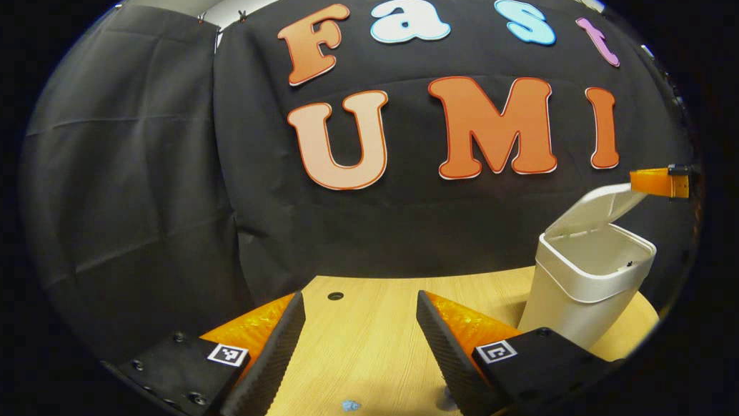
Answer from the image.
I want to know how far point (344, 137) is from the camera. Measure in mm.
Roughly 607 mm from the viewpoint.
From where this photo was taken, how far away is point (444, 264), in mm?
649 mm.
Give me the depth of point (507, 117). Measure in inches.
The depth is 18.3 in.
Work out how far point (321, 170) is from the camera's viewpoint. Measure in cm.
Close to 64.5 cm.
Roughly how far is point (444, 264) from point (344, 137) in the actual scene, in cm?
Straight line: 51.7 cm.
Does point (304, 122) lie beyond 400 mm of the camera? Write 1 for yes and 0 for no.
1
